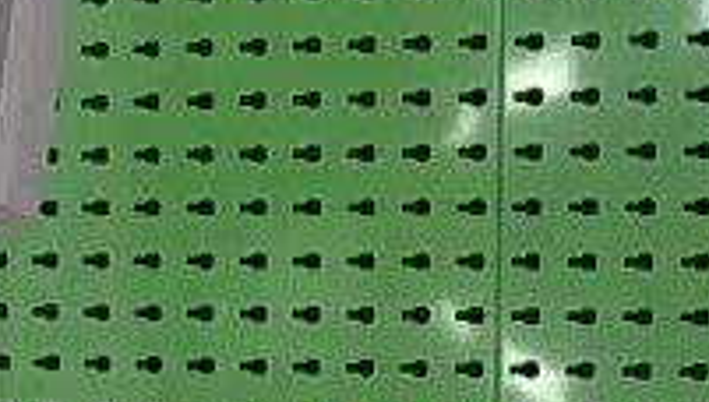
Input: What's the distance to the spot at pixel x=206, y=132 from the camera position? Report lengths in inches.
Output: 24.7 inches
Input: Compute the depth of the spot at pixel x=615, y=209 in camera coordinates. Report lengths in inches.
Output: 25.9 inches
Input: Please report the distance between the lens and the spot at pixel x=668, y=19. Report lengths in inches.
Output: 26.1 inches
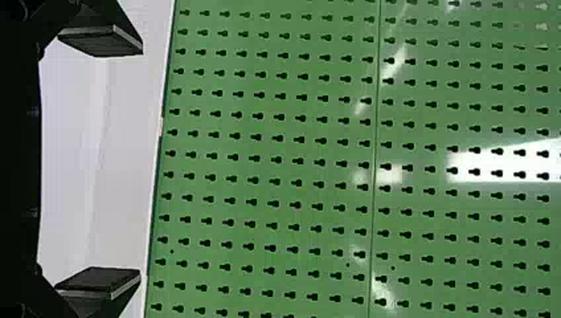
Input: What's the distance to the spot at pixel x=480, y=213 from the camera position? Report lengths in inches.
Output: 22.1 inches
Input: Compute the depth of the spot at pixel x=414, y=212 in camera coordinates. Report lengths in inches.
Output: 22.3 inches
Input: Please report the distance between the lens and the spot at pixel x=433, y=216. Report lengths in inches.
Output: 22.3 inches
